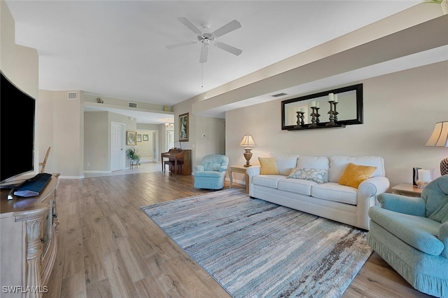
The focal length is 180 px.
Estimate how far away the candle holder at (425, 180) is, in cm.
227.5
